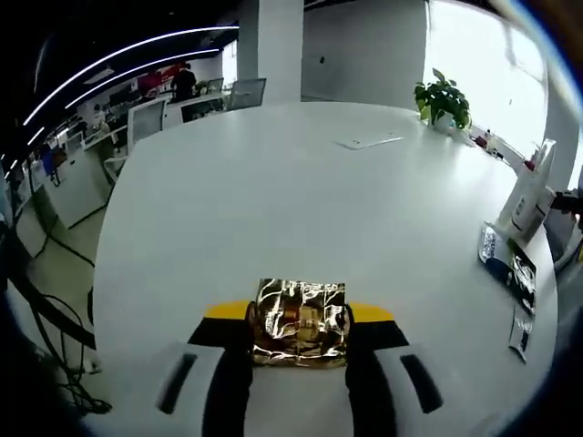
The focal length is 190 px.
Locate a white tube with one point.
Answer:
(527, 196)

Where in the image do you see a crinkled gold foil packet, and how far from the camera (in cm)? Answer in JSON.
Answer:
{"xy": [301, 322], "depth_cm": 9.7}

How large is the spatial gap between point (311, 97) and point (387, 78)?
1488 mm

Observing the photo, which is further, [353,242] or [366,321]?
[353,242]

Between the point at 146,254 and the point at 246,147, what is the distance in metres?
0.261

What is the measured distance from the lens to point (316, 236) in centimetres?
17.2

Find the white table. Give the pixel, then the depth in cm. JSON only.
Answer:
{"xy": [274, 200], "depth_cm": 21.0}

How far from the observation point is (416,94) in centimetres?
72.7

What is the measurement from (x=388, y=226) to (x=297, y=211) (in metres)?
0.096

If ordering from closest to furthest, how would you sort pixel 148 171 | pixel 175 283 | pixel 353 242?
pixel 175 283
pixel 353 242
pixel 148 171

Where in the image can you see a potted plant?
[444,98]

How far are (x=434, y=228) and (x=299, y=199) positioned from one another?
16.4cm

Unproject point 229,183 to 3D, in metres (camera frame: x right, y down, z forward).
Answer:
(-0.086, -0.046, 0.237)

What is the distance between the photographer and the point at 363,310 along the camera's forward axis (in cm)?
9.3

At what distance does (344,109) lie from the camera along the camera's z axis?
72.8 centimetres

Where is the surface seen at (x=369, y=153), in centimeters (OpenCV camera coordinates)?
(13.8, -12.3, 32.9)

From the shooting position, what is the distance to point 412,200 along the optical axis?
8.64 inches

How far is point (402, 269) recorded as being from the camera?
0.143m

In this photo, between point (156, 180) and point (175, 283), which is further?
point (156, 180)

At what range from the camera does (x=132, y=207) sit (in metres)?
0.199

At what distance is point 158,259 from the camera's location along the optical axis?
0.467 ft
